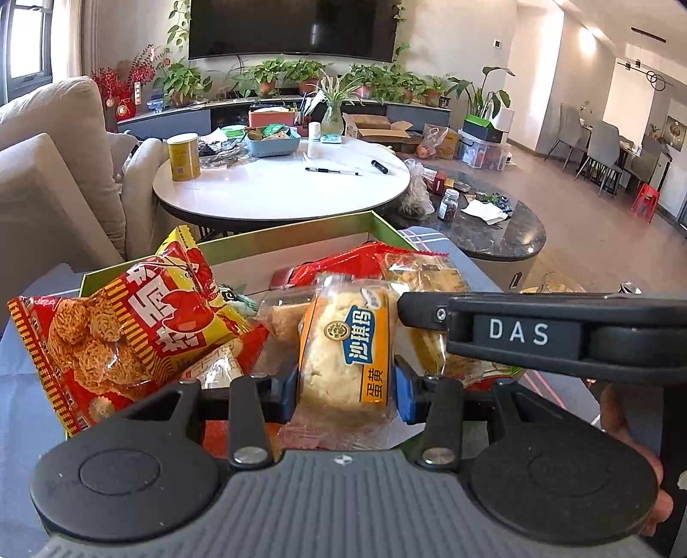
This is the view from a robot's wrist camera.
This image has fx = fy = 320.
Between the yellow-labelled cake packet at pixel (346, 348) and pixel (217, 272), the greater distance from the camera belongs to pixel (217, 272).
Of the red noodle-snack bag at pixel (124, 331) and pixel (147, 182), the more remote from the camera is pixel (147, 182).
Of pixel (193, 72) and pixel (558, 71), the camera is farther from pixel (558, 71).
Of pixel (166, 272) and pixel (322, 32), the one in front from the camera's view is pixel (166, 272).
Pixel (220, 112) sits 1839 mm from the camera.
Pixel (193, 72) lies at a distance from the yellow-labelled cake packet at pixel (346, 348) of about 2283 mm.
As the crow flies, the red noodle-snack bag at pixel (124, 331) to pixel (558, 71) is 4519 mm.
